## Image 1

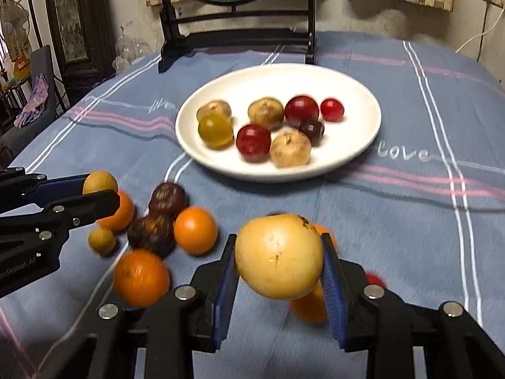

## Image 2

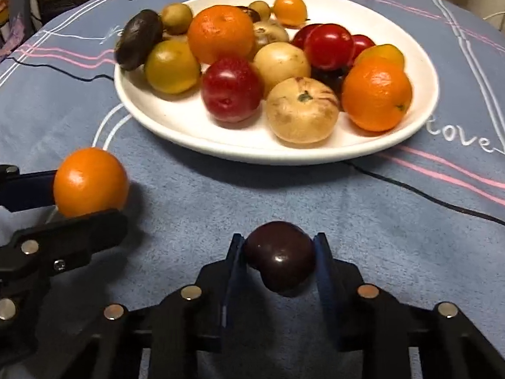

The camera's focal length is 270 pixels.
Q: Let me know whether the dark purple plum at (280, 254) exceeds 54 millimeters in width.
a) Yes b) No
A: b) No
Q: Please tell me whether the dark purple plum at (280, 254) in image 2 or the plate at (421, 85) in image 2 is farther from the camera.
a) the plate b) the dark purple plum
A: a) the plate
